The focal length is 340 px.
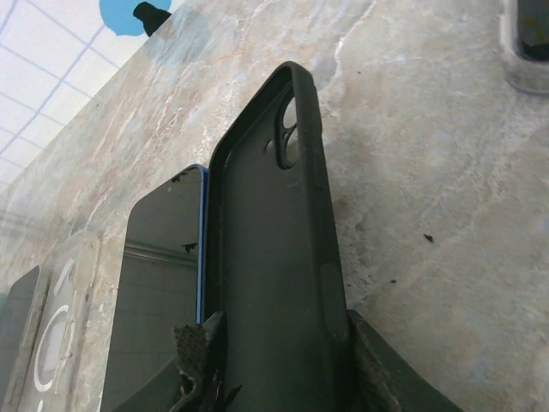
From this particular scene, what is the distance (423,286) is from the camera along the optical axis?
0.095 meters

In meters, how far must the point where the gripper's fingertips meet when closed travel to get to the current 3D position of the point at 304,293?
0.011

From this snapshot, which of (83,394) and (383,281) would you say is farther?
(83,394)

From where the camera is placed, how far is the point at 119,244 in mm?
225

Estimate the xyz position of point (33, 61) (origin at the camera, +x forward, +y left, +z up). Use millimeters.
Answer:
(401, 295, 175)

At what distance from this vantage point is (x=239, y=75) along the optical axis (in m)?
0.207

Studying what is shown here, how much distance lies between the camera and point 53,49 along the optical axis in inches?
15.35

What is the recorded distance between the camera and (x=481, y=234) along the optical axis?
0.090m

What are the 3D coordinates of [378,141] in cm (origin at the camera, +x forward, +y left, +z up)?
(12.3, -3.7, 2.4)

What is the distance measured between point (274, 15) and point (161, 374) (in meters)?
0.209

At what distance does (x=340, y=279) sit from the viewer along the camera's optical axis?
0.085 metres

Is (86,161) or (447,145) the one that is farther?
(86,161)

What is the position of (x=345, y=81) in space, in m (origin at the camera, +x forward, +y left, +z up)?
(0.145, -0.029, 0.054)

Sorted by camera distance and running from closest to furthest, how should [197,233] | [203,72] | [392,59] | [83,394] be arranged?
1. [392,59]
2. [197,233]
3. [83,394]
4. [203,72]

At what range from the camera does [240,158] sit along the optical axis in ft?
0.504

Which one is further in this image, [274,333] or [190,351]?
[274,333]

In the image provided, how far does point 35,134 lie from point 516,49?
59.9 cm

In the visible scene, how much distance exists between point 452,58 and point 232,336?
125 millimetres

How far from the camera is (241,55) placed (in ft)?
0.706

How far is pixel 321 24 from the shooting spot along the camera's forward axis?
0.172m

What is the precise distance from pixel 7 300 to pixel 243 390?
0.303m

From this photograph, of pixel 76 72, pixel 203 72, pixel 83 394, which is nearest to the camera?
pixel 83 394

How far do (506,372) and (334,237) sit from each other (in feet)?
0.164

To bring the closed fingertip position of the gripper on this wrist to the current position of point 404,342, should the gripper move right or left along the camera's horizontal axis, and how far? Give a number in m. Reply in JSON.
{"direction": "right", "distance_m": 0.033}

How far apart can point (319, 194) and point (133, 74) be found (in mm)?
338

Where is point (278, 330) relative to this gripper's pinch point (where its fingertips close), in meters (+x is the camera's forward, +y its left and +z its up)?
(0.008, 0.002, -0.003)

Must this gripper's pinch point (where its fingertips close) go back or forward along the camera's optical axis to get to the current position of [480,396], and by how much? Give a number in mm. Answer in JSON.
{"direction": "back", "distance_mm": 17}
